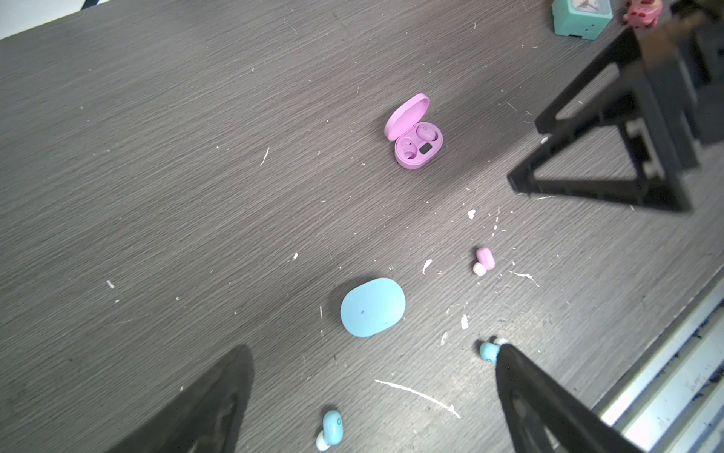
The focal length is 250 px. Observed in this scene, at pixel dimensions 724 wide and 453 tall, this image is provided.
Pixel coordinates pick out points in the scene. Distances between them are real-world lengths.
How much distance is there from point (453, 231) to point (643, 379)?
0.695 feet

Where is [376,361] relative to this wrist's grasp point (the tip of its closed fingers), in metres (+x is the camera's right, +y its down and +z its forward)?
(0.007, 0.072, 0.135)

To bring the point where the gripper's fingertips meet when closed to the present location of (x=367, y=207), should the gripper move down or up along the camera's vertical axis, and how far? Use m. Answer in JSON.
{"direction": "up", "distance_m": 0.061}

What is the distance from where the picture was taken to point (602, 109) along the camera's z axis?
12.2cm

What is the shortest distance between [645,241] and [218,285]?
450 millimetres

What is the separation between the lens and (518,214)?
0.279 metres

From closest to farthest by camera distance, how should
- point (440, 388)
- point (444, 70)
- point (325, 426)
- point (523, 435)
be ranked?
1. point (523, 435)
2. point (325, 426)
3. point (440, 388)
4. point (444, 70)

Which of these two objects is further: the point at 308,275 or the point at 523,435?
the point at 308,275

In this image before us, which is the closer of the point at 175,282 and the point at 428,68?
the point at 175,282

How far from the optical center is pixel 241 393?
0.295 ft

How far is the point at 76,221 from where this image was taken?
262 mm

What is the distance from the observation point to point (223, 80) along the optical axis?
326 mm

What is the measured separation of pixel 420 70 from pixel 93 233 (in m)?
0.412

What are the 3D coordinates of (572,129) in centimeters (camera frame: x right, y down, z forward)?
(10.9, -4.4, 13.4)

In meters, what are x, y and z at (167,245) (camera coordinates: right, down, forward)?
(-0.206, 0.026, 0.257)

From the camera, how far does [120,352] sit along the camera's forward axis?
22.6 cm

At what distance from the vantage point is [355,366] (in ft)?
0.749

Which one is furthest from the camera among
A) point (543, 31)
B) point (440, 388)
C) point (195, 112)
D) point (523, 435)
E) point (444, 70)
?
point (543, 31)

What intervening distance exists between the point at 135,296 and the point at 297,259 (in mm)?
154

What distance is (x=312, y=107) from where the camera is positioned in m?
0.316

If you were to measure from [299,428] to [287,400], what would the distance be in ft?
0.073

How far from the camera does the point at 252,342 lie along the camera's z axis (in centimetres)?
23.1

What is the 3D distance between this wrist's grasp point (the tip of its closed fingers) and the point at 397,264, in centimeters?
16.5

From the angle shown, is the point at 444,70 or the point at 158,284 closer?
the point at 158,284

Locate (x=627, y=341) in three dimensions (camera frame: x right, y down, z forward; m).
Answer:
(0.249, 0.112, 0.243)

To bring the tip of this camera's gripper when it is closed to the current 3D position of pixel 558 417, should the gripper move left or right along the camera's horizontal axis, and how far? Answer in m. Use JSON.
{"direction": "right", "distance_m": 0.048}

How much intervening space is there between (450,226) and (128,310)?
32.3 cm
